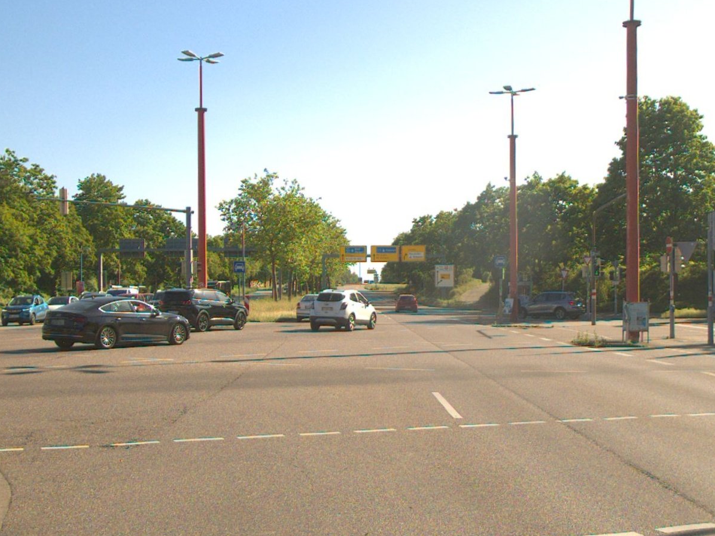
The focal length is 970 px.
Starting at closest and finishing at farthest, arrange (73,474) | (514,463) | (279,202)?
(73,474) < (514,463) < (279,202)

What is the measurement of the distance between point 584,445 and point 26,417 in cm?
687

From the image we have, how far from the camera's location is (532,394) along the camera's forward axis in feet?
49.8

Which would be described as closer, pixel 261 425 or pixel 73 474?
pixel 73 474

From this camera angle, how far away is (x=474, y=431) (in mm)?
11222

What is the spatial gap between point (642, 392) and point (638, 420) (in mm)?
3698

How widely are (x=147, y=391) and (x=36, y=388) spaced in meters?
1.98

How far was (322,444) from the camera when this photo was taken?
10063 millimetres

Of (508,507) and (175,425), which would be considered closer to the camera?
(508,507)

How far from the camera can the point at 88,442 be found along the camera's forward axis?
10.3m

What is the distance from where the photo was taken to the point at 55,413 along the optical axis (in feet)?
40.4

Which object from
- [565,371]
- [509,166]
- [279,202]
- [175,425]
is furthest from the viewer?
[279,202]

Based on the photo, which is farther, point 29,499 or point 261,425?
point 261,425

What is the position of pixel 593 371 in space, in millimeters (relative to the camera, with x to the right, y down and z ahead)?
(4755, 1986, 19513)

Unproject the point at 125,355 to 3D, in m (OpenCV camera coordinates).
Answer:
(-5.72, 2.05, 23.69)

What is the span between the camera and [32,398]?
1423 centimetres

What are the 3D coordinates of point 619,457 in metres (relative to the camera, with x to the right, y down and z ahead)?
(2.54, 1.75, 9.34)

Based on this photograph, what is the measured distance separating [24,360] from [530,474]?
53.7 ft

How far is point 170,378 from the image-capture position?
17.3 metres

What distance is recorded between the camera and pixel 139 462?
29.5 ft

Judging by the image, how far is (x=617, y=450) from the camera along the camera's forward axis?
994cm

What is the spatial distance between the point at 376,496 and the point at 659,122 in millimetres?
64431

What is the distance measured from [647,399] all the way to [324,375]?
615 cm
